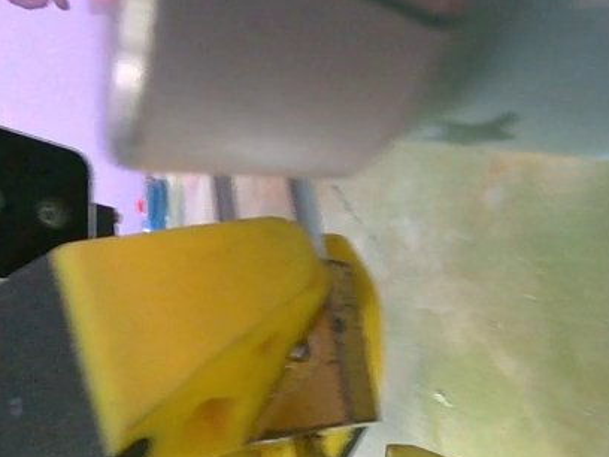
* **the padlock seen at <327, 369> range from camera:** 9 centimeters
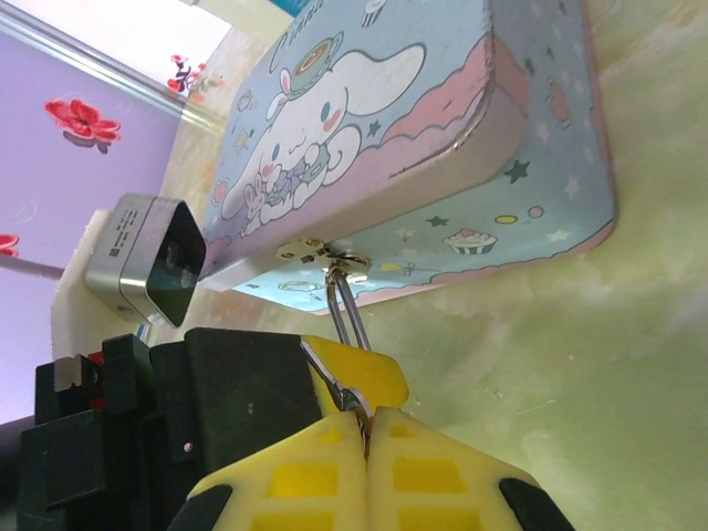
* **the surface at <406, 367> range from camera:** 19 centimeters
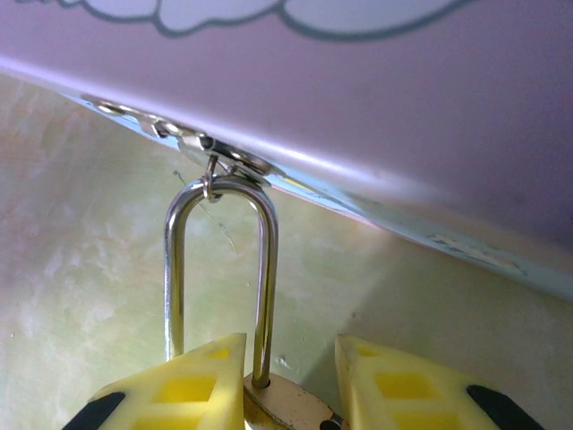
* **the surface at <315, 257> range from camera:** 11 centimeters
